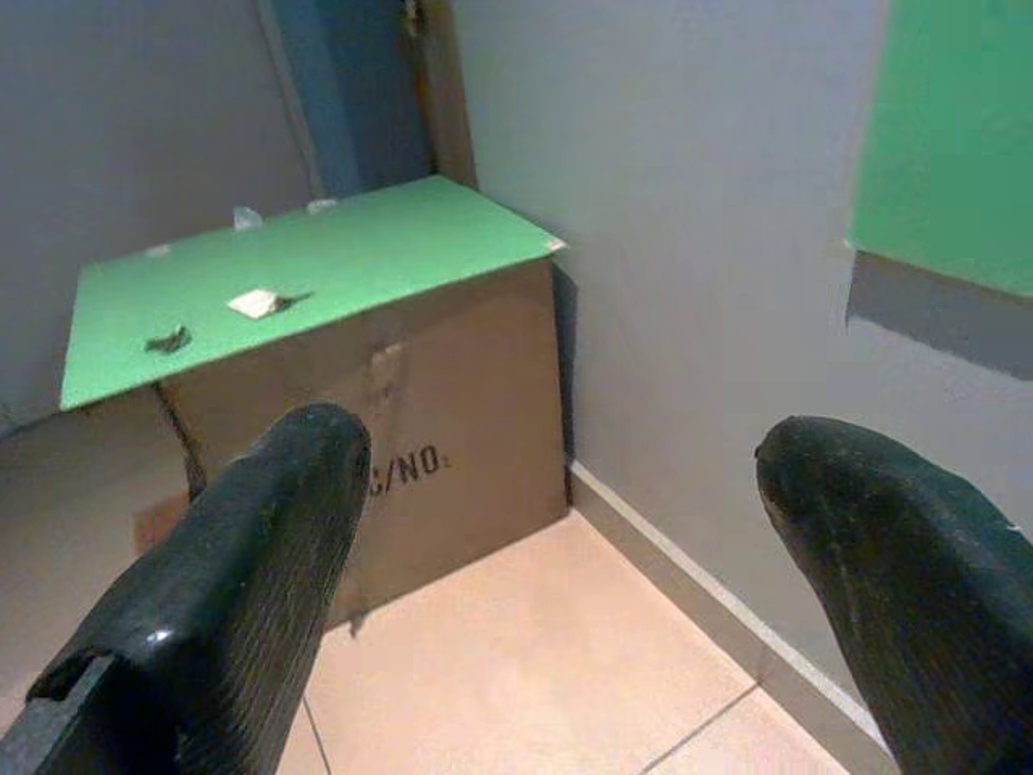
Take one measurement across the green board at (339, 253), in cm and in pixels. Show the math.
Real size ≈ 57.9 cm
Opposite edges: (69, 340), (495, 204)
Size in the image = sqrt((495 - 69)^2 + (340 - 204)^2) = 447 px
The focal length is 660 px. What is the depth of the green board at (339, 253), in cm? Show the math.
Distance = focal length * real size / size in the image = 660 * 57.9 / 447 = 85.5 cm
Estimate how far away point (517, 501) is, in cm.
101.7
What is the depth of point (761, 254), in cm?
59.2
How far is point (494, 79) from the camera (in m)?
0.874
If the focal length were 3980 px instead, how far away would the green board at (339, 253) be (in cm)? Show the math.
Distance = focal length * real size / size in the image = 3980 * 57.9 / 447 = 515.5 cm
